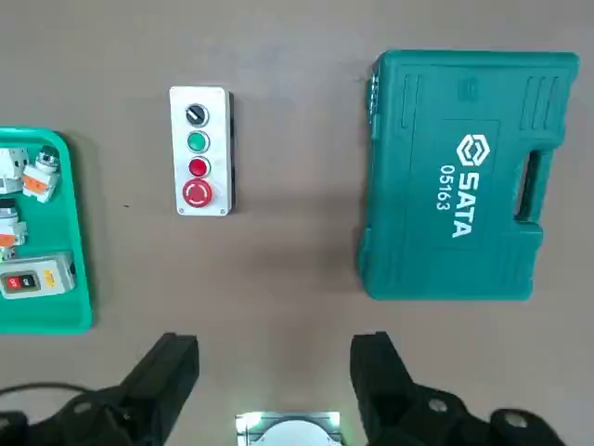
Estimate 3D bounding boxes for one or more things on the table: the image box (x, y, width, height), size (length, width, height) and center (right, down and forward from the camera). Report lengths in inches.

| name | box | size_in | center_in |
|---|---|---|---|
| green plastic tool case | [357, 50, 221, 249] | [13.2, 10.2, 2.9] | [8.9, -2.4, 20.4] |

